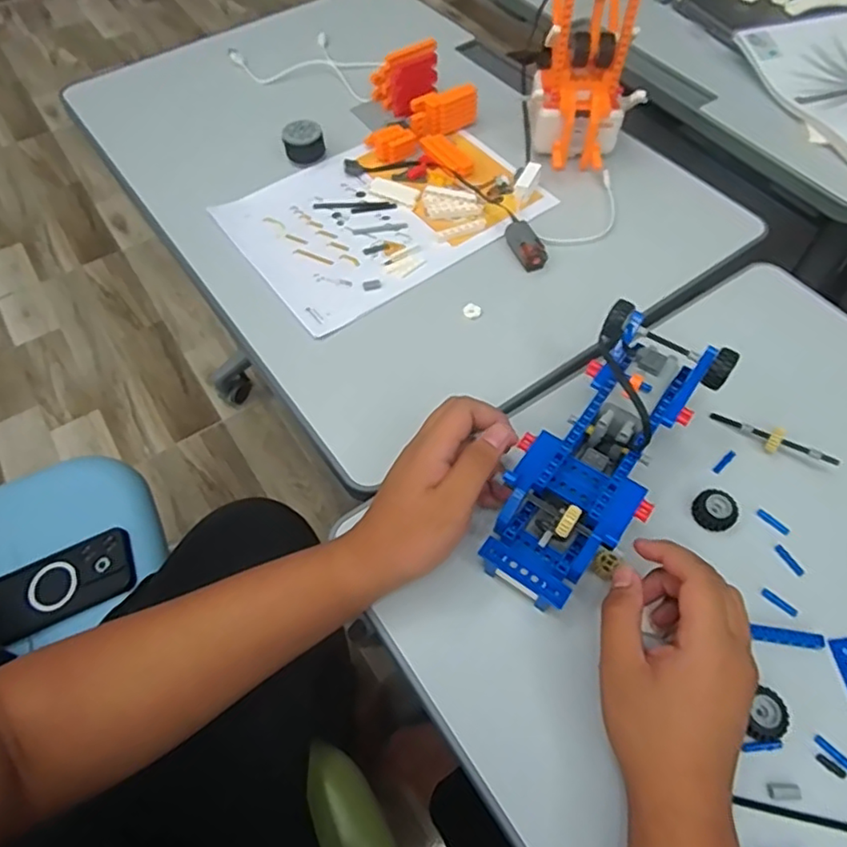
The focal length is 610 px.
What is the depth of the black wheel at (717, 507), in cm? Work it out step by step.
Edges: (690, 511), (739, 511)
Actual span ~ 3.5 cm
Apparent span = 739 - 690 = 49 px
Depth = focal length * actual span / apparent span = 610 * 3.5 / 49 = 43.6 cm
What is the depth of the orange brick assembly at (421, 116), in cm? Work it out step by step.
Edges: (432, 39), (432, 164)
Actual span ~ 13.8 cm
Apparent span = 164 - 39 = 125 px
Depth = focal length * actual span / apparent span = 610 * 13.8 / 125 = 67.3 cm
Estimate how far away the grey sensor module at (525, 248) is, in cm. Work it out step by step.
Edges: (510, 222), (541, 268)
Actual span ~ 5.3 cm
Apparent span = sqrt((541 - 510)**2 + (268 - 222)**2) = 55 px
Depth = focal length * actual span / apparent span = 610 * 5.3 / 55 = 58.8 cm
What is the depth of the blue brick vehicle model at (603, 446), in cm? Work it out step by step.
Edges: (653, 333), (493, 576)
Actual span ~ 19.8 cm
Apparent span = sqrt((653 - 493)**2 + (576 - 333)**2) = 291 px
Depth = focal length * actual span / apparent span = 610 * 19.8 / 291 = 41.5 cm
